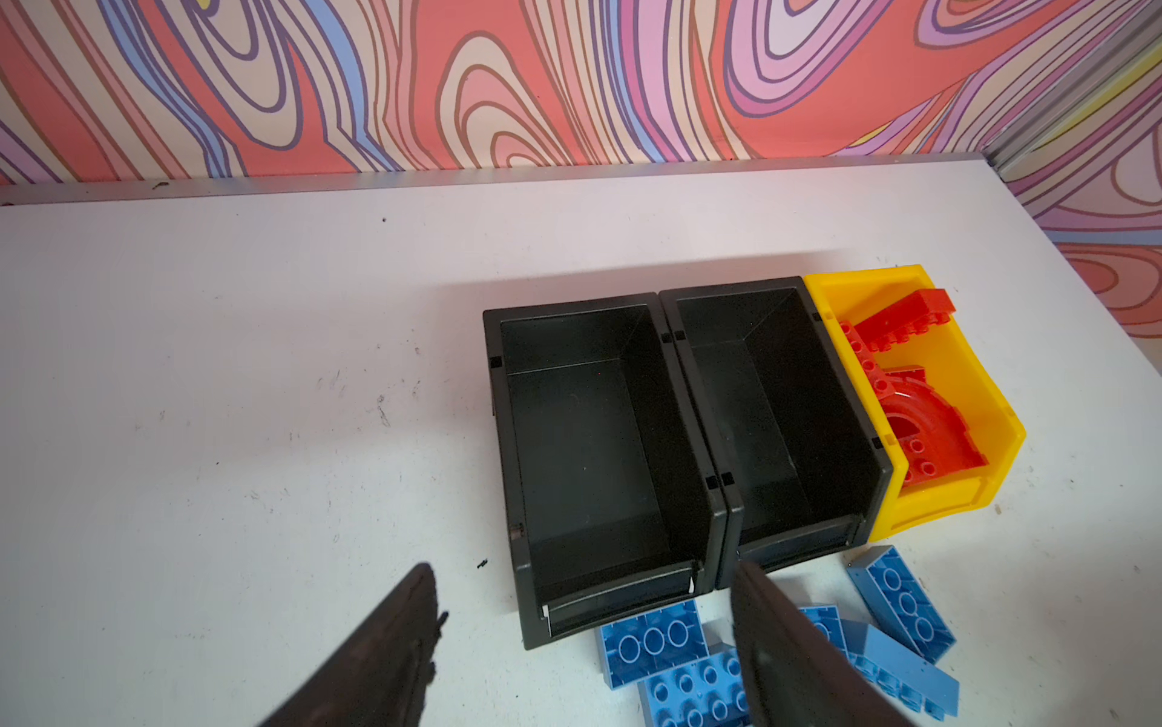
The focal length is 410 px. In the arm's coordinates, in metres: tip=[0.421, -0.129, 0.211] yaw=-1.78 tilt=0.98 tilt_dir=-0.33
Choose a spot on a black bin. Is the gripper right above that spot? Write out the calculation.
Black bin: at (615, 506)
Where the gripper would land: (535, 593)
Error right in the picture ≈ 0.061 m
Error up in the picture ≈ 0.052 m
Picture right, in the arm's axes = (cos(yaw), sin(yaw)) = (cos(-1.78), sin(-1.78)) = (-0.208, -0.978)
Picture up, in the arm's axes = (-sin(yaw), cos(yaw)) = (0.978, -0.208)
Move = error right × picture right + error up × picture up = 0.061 × (-0.208, -0.978) + 0.052 × (0.978, -0.208) = (0.038, -0.070) m
New position = tip + move = (0.421, -0.129) + (0.038, -0.070) = (0.459, -0.199) m
Length of the move = √(0.038² + (-0.070)²) = 0.080 m
Lined up (within 0.02 m)? 0.080 ≥ 0.02, so no
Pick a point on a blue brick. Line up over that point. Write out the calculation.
Blue brick: at (905, 614)
Where the gripper would land: (535, 593)
Error right in the picture ≈ 0.259 m
Error up in the picture ≈ -0.015 m
Picture right, in the arm's axes = (cos(yaw), sin(yaw)) = (cos(-1.78), sin(-1.78)) = (-0.208, -0.978)
Picture up, in the arm's axes = (-sin(yaw), cos(yaw)) = (0.978, -0.208)
Move = error right × picture right + error up × picture up = 0.259 × (-0.208, -0.978) + (-0.015) × (0.978, -0.208) = (-0.069, -0.250) m
New position = tip + move = (0.421, -0.129) + (-0.069, -0.250) = (0.352, -0.379) m
Length of the move = √((-0.069)² + (-0.250)²) = 0.259 m
Already lined up (within 0.02 m)? 0.259 ≥ 0.02, so no
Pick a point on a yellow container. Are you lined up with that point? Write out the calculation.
Yellow container: at (853, 296)
Where the gripper would land: (535, 593)
Error right in the picture ≈ 0.256 m
Error up in the picture ≈ 0.203 m
Picture right, in the arm's axes = (cos(yaw), sin(yaw)) = (cos(-1.78), sin(-1.78)) = (-0.208, -0.978)
Picture up, in the arm's axes = (-sin(yaw), cos(yaw)) = (0.978, -0.208)
Move = error right × picture right + error up × picture up = 0.256 × (-0.208, -0.978) + 0.203 × (0.978, -0.208) = (0.145, -0.293) m
New position = tip + move = (0.421, -0.129) + (0.145, -0.293) = (0.566, -0.422) m
Length of the move = √(0.145² + (-0.293)²) = 0.327 m
Lined up (within 0.02 m)? 0.327 ≥ 0.02, so no
